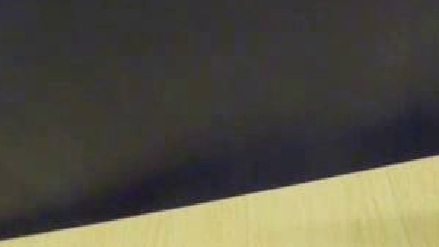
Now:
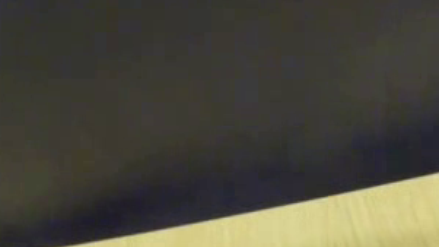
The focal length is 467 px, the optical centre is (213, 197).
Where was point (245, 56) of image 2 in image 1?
[264, 39]
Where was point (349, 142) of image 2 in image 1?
[372, 122]
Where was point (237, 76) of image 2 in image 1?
[257, 59]
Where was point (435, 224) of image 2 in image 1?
out of view
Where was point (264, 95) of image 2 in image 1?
[285, 77]
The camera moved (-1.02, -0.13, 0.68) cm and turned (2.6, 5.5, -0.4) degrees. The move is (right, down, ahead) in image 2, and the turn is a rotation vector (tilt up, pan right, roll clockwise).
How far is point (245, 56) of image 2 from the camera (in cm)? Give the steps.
Match in image 1: (264, 39)
Lens distortion: too large to triangulate
Estimated depth ≈ 20.2 cm
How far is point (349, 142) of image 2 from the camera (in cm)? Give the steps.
Match in image 1: (372, 122)
Lens distortion: too large to triangulate
Estimated depth ≈ 24.8 cm
